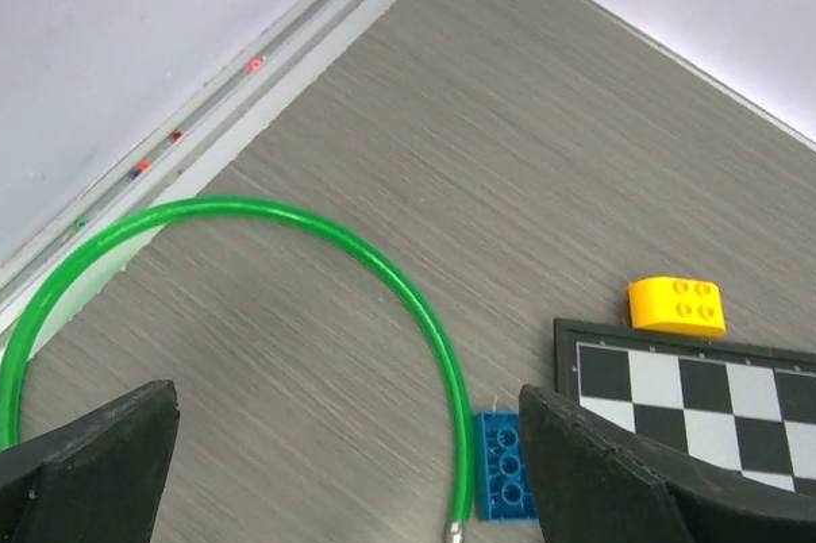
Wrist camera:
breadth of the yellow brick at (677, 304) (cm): 3.6
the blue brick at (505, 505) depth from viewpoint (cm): 33.6
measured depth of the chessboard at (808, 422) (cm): 38.3
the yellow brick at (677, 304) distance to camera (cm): 38.0
